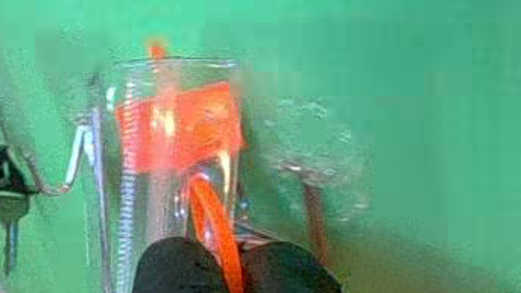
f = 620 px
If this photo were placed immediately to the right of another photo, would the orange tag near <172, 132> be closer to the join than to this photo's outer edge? yes
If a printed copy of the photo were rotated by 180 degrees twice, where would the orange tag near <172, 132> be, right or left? left
